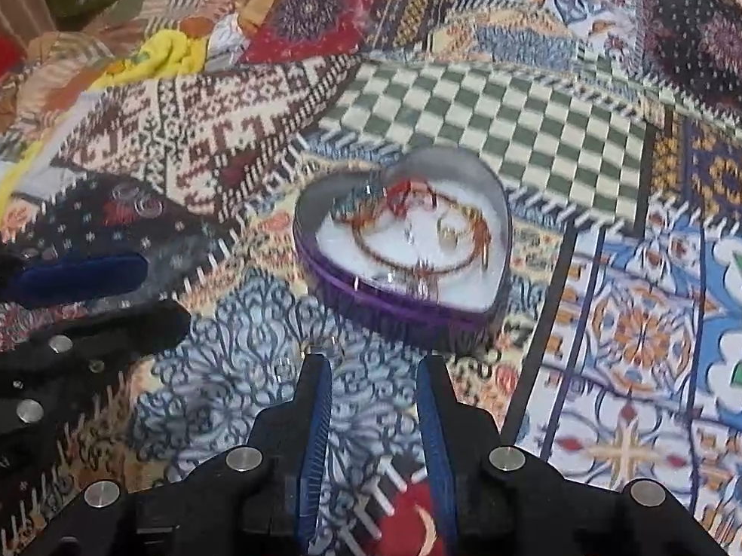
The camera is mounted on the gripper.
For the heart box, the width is 9.1 cm.
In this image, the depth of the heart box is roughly 19.0 cm.
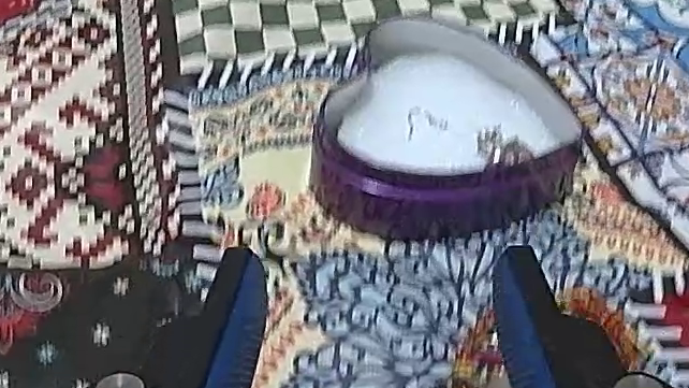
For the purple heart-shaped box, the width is 9.7 cm.
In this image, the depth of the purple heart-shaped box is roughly 22.2 cm.
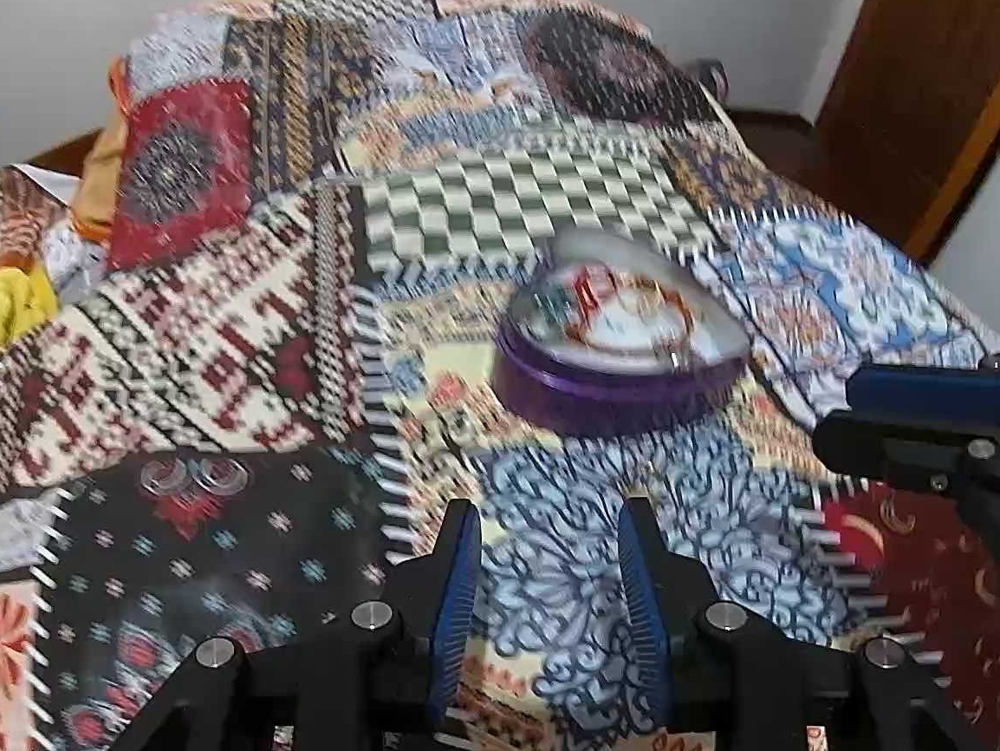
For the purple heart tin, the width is 8.8 cm.
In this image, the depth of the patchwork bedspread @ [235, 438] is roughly 18.5 cm.
